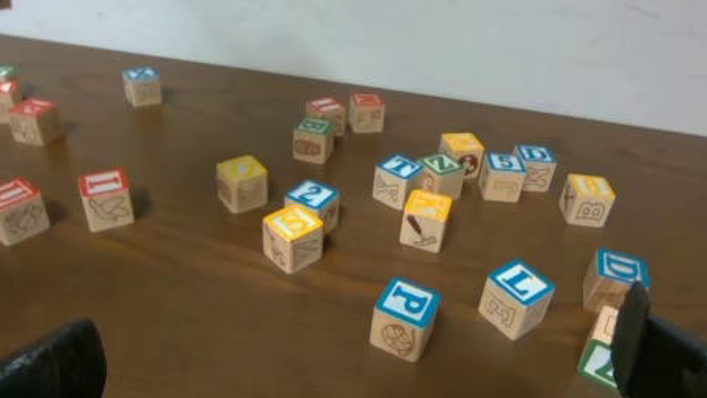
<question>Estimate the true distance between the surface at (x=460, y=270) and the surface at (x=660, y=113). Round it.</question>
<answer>Around 38 cm, point to point.</answer>
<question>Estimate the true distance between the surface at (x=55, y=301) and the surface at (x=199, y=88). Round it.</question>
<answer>Around 33 cm, point to point.</answer>
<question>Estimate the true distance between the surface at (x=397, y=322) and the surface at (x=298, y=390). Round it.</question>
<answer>Around 6 cm, point to point.</answer>
